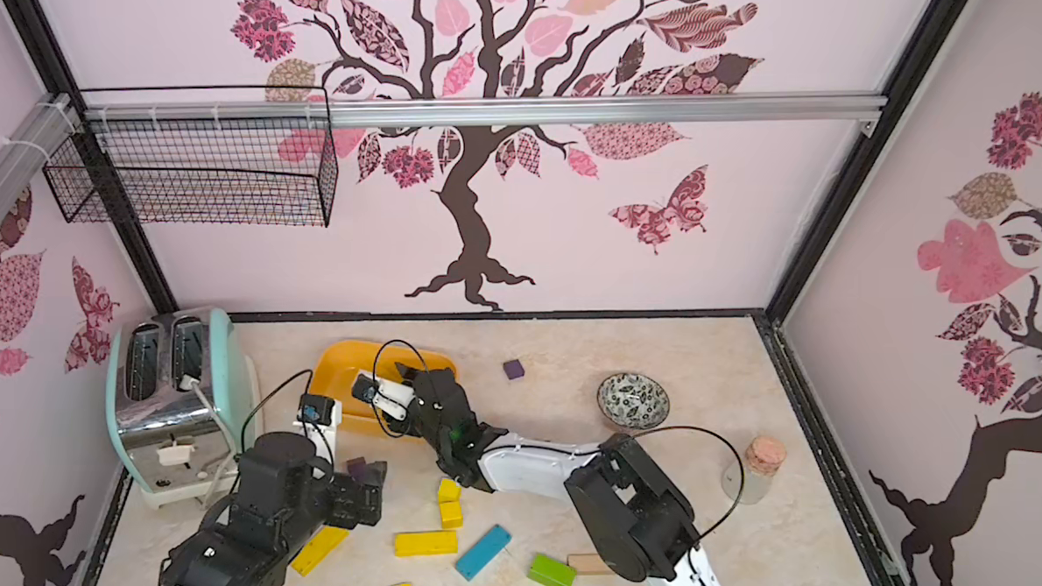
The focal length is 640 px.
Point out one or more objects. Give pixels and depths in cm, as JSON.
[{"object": "teal long block", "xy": [470, 565], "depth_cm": 91.4}, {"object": "black wire basket", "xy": [97, 175], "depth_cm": 102.5}, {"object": "yellow horizontal mid block", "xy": [405, 543], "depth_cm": 93.2}]
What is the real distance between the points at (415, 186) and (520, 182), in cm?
17.8
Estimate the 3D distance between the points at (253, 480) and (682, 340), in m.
0.900
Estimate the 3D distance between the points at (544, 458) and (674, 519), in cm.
15.1
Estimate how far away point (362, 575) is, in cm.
90.7
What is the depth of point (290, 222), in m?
0.894
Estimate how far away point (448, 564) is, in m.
0.916
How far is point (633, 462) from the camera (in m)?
0.658
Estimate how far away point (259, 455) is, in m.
0.568
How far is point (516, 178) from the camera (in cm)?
106.9
